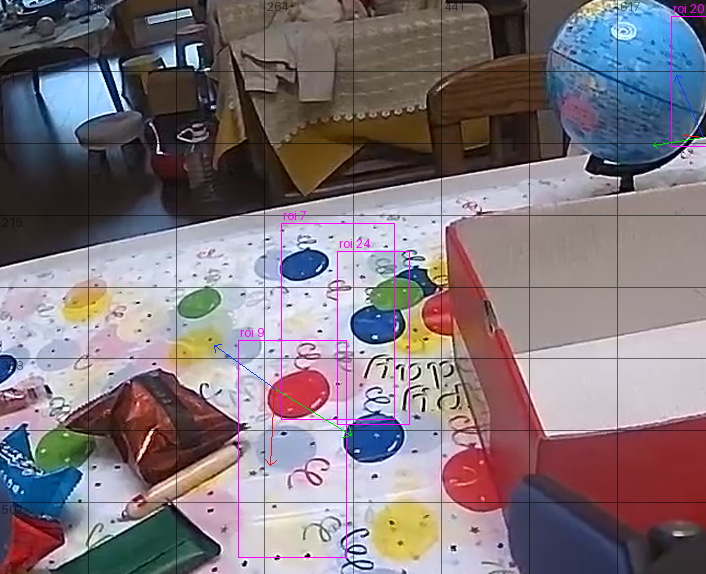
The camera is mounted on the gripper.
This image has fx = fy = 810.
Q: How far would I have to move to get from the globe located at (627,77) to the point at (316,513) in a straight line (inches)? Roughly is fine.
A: Somewhere around 15 inches.
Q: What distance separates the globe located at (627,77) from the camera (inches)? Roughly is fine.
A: The camera is 22 inches from the globe located at (627,77).
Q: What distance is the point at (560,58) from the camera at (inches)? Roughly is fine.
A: The depth is 24 inches.
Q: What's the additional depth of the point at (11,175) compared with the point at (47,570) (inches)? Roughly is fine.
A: I'd say 106 inches.
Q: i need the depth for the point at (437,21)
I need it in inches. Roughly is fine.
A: Depth: 82 inches.
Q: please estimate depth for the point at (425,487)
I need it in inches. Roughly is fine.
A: Approximately 18 inches.
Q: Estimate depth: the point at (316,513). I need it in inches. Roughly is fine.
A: 18 inches from the camera.
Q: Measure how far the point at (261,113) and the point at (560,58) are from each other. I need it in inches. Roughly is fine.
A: Roughly 63 inches in a straight line.
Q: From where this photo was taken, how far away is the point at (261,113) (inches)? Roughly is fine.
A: Somewhere near 84 inches.
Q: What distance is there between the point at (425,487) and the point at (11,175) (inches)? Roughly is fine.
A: 121 inches or so.
